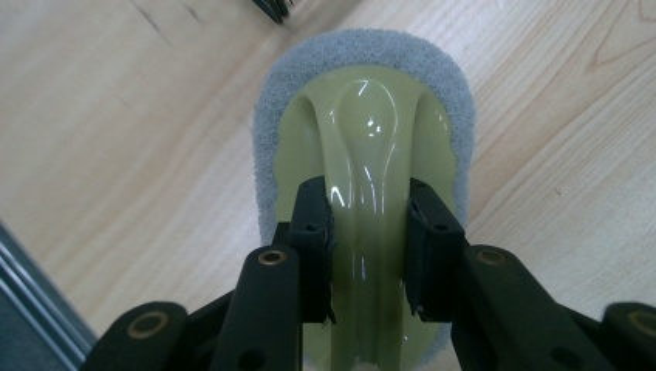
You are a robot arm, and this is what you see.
Question: Report the depth value at the surface at x=454, y=16.
Answer: Looks like 16.5cm.

Question: What's the distance from my viewpoint to the surface at x=341, y=274?
Answer: 8.8cm.

Question: So how far away from us is the surface at x=260, y=36 in this picture?
Answer: That's 17.8cm.

